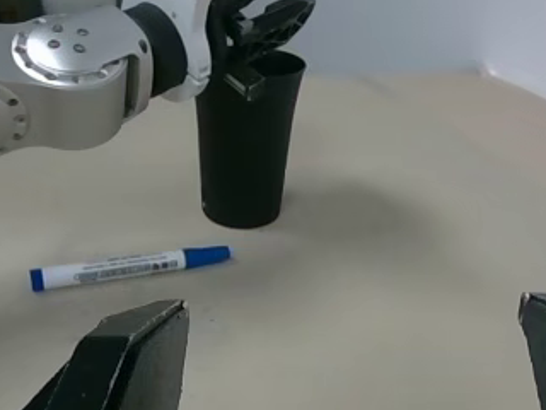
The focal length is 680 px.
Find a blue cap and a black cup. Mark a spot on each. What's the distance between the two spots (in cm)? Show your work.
Blue cap: at (210, 255), depth ≈ 41.9 cm
Black cup: at (244, 132), depth ≈ 43.5 cm
Offset in the image plane ≈ 8.2 cm
Depth offset = 43.5 - 41.9 = 1.6 cm
Straight-line distance = sqrt(offset in the image plane^2 + depth offset^2) = sqrt(8.2^2 + 1.6^2) = 8.4 cm
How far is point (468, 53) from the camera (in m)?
0.89
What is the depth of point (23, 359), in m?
0.33
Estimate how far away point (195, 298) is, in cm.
38.7
